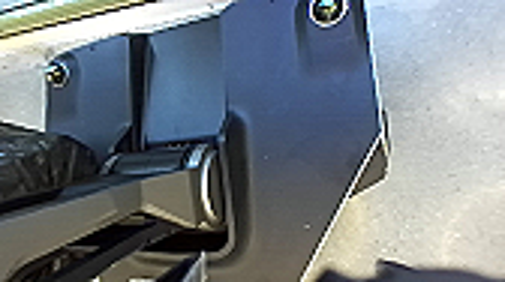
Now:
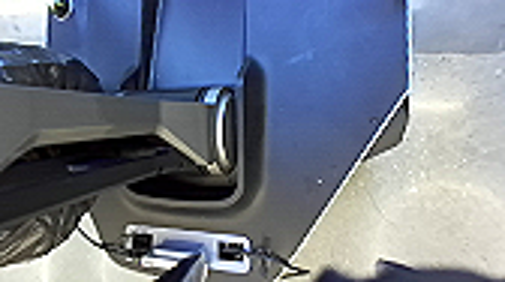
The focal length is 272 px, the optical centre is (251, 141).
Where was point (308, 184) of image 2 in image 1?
[296, 231]
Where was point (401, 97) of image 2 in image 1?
[374, 141]
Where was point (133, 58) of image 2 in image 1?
[124, 120]
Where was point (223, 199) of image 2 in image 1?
[218, 250]
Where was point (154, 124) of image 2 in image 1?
[138, 202]
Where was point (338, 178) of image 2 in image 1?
[325, 221]
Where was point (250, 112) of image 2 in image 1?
[236, 164]
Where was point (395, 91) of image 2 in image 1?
[368, 136]
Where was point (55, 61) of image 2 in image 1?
[49, 146]
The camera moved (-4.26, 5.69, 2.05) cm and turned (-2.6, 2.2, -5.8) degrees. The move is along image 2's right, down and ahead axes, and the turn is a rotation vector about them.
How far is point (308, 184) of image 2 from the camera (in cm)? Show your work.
Match in image 1: (296, 231)
Lens distortion: small
With the camera's turn undone = (296, 231) rotated by (2.6, -2.2, 5.8) degrees = (276, 221)
Disparity in y = 221 − 184 = 37 px
Pixels from centre = 221 − 141 = 80 px
Depth = (focal length × move down − pixels from centre × move ahead) / disparity = (272 × 5.69 − 80 × 2.05) / 37 = (1547.68 − 164) / 37 = 1383.68 / 37 = 37.4 cm
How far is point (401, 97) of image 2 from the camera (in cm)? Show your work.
Match in image 1: (374, 141)
Lens distortion: small
With the camera's turn undone = (374, 141) rotated by (2.6, -2.2, 5.8) degrees = (362, 140)
Disparity in y = 140 − 97 = 43 px
Pixels from centre = 140 − 141 = -1 px
Depth = (focal length × move down − pixels from centre × move ahead) / disparity = (272 × 5.69 − (-1) × 2.05) / 43 = (1547.68 − (-2.05)) / 43 = 1549.73 / 43 = 36.0 cm
